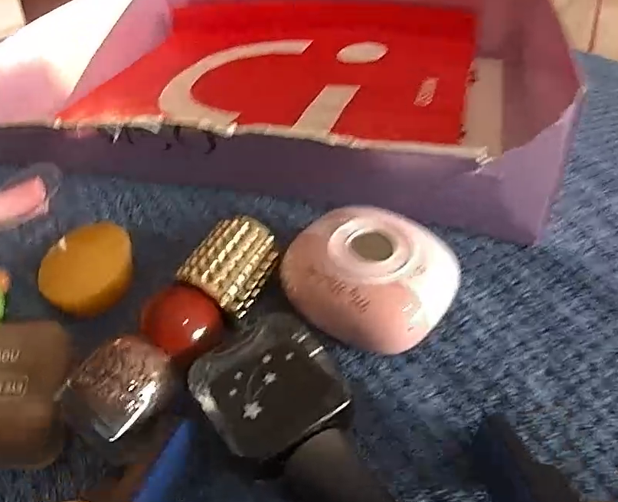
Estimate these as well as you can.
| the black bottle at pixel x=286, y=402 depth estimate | 4 inches |
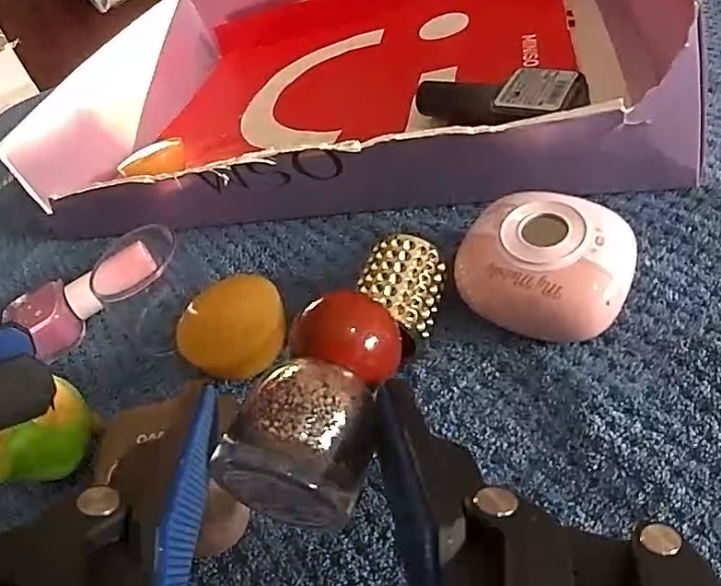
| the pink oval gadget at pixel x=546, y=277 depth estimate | 6 inches |
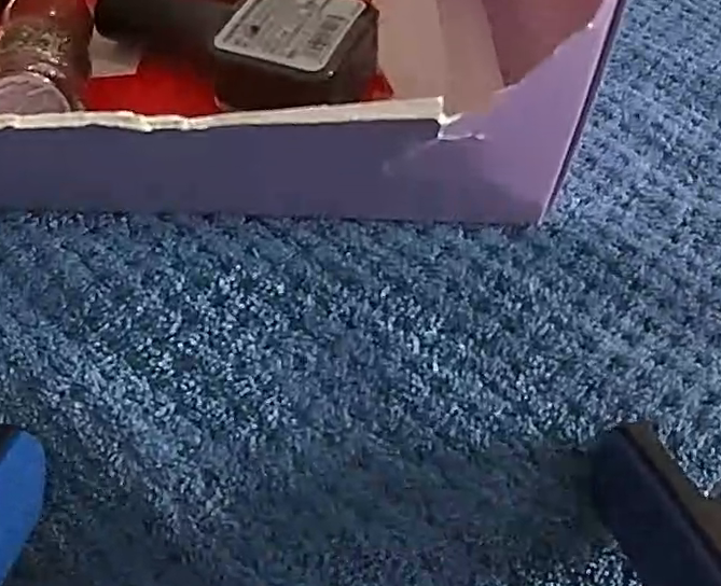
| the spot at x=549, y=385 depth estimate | 5 inches |
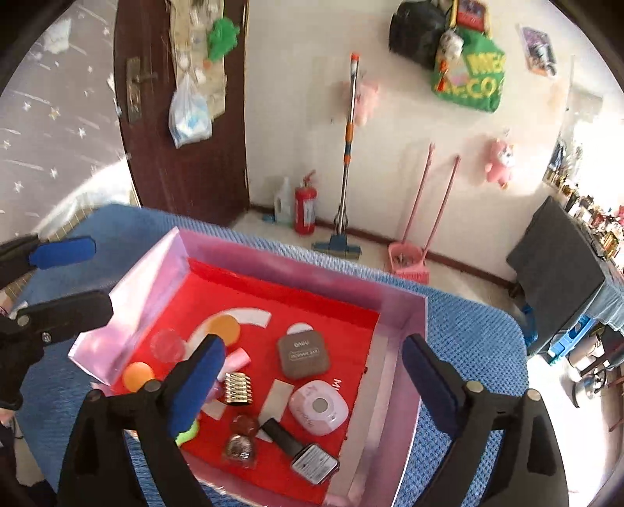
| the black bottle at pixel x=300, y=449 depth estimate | 6 inches |
